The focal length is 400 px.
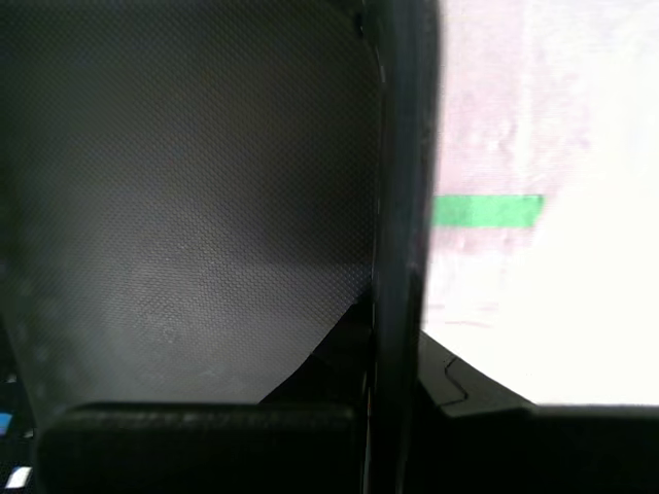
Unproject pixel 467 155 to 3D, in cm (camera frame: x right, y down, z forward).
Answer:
(7.8, -5.6, 23.7)

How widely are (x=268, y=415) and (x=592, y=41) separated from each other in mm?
267

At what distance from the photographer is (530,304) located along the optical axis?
9.90 inches

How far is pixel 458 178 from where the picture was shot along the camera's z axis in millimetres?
240

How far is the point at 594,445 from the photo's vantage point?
3.5cm

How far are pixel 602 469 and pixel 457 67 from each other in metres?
0.233

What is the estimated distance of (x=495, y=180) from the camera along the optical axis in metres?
0.238

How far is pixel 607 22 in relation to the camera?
0.702 ft

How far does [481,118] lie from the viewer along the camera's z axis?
23.2 cm

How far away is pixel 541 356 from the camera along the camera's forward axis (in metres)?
0.257

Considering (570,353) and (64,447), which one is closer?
(64,447)

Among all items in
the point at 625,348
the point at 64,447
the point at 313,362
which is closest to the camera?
the point at 64,447

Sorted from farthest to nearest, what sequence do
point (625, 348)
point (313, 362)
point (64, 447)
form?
point (625, 348) > point (313, 362) > point (64, 447)

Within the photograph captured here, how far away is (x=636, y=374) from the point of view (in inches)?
9.96

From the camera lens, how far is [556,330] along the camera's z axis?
0.830ft

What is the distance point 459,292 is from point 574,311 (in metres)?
0.072

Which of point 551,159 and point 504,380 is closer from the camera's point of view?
point 551,159

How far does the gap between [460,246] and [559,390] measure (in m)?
0.119

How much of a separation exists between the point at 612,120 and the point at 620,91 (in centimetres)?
1.6

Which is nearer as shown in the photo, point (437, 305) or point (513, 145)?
point (513, 145)

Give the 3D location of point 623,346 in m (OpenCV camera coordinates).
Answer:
(0.183, 0.062, 0.250)

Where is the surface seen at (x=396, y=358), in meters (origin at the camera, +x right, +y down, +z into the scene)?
(0.012, 0.022, 0.078)

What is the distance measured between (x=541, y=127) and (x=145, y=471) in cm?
25.3
